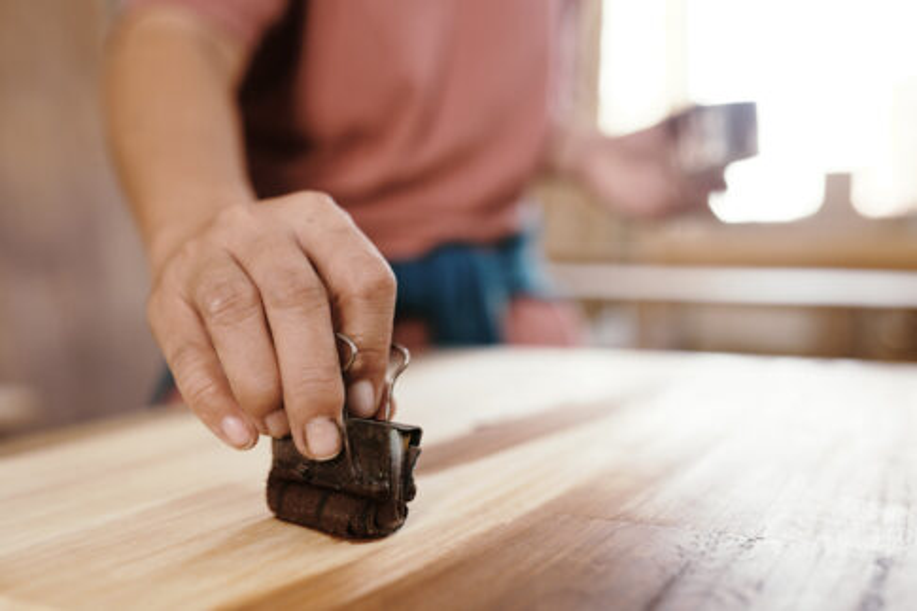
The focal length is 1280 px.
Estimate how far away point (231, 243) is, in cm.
43.5
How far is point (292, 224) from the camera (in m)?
0.44
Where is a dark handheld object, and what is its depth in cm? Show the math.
Location: (348, 479)
Edge pixels: (275, 513), (418, 445)
Span in the image = √((418 − 275)² + (513 − 445)²) = 158 px
Actual span ≈ 5.2 cm
Depth = focal length × actual span / span in the image = 1280 × 5.2 / 158 = 42.1 cm
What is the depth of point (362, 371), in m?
0.43
